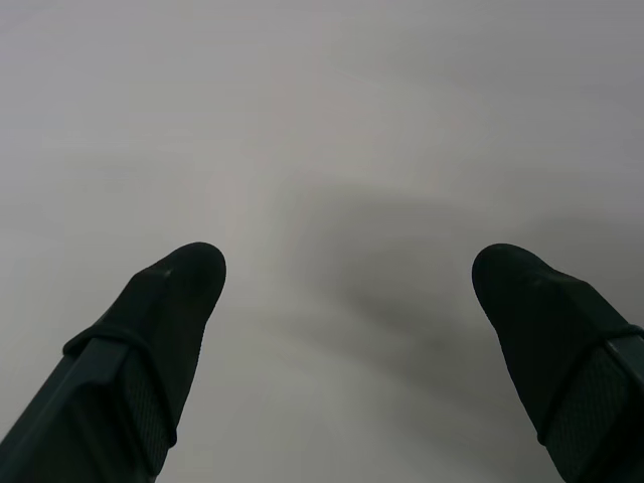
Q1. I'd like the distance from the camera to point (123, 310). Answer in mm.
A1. 66 millimetres

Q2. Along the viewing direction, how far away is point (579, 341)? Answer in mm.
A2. 65 millimetres

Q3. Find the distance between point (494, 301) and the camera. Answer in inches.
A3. 3.6 inches

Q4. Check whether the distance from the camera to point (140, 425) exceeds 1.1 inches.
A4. Yes

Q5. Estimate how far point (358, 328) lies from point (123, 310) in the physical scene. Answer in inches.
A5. 2.6 inches

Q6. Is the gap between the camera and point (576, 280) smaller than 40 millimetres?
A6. No

